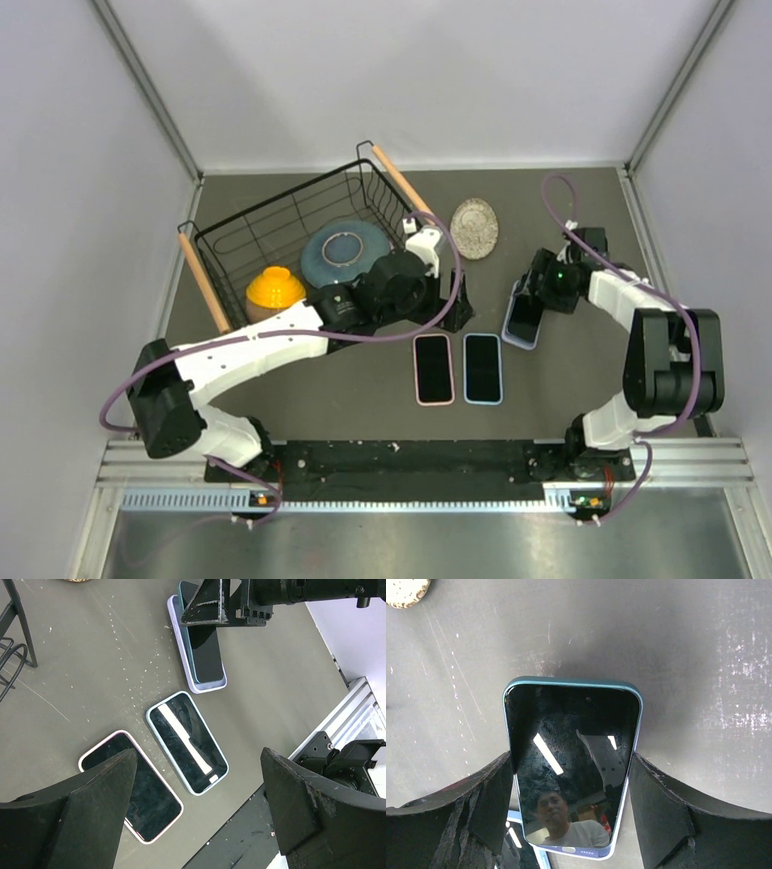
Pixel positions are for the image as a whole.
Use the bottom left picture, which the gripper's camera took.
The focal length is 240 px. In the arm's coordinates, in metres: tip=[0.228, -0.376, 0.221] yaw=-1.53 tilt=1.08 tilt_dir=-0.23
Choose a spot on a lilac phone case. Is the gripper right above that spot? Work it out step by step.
Lilac phone case: at (208, 687)
Spot straight below the gripper: (136, 757)
Gap right in the picture ≈ 0.108 m
Gap up in the picture ≈ 0.111 m
Picture right, in the arm's axes = (cos(yaw), sin(yaw)) = (cos(-1.53), sin(-1.53)) = (0.041, -0.999)
Picture up, in the arm's axes = (-sin(yaw), cos(yaw)) = (0.999, 0.041)
Move = gap right × picture right + gap up × picture up = 0.108 × (0.041, -0.999) + 0.111 × (0.999, 0.041) = (0.115, -0.103) m
New position = tip + move = (0.228, -0.376) + (0.115, -0.103) = (0.343, -0.479) m
Distance to move = √(0.115² + (-0.103)²) = 0.154 m
Lined up (within 0.02 m)? 0.154 ≥ 0.02, so no
